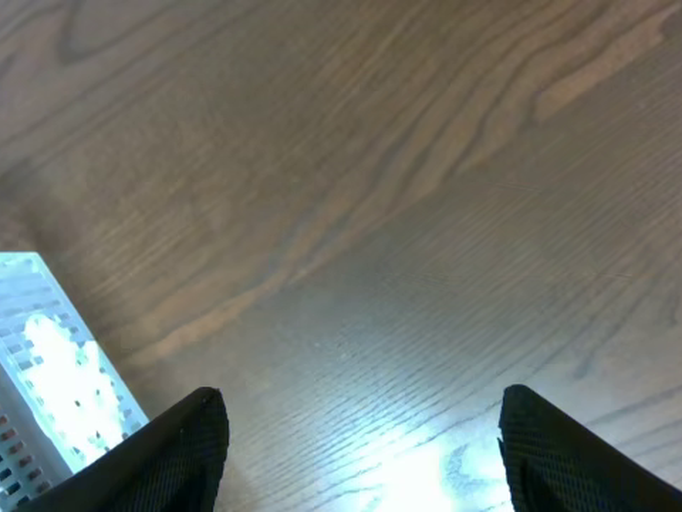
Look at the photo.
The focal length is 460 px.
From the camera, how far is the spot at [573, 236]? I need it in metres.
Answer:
Maybe 0.333 m.
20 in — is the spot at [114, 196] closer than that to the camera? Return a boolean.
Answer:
true
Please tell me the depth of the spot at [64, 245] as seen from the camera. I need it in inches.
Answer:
It's 15.6 in away.
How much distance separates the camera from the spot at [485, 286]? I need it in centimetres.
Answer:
Approximately 34.7 cm.
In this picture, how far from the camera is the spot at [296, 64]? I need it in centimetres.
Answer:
Estimated at 35.2 cm.
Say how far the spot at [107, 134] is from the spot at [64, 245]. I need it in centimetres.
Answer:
Approximately 10.1 cm.
